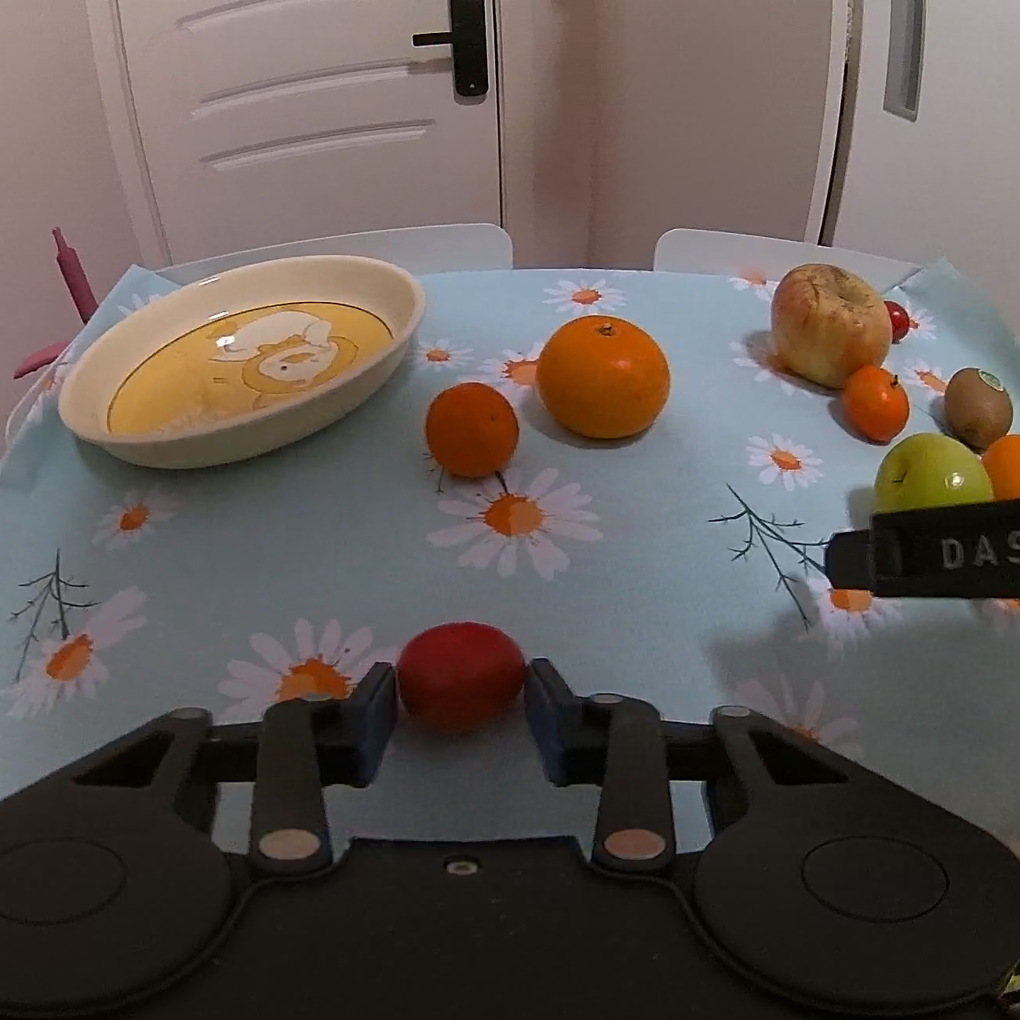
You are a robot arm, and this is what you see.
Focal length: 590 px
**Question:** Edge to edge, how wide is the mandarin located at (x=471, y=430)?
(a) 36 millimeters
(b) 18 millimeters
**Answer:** a

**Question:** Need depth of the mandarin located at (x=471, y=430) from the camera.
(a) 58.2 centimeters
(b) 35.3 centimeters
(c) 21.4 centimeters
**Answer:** c

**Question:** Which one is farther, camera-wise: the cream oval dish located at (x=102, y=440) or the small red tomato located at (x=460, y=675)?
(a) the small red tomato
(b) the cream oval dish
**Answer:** b

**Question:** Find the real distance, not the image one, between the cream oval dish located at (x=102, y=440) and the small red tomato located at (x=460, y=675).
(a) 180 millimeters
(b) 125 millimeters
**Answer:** a

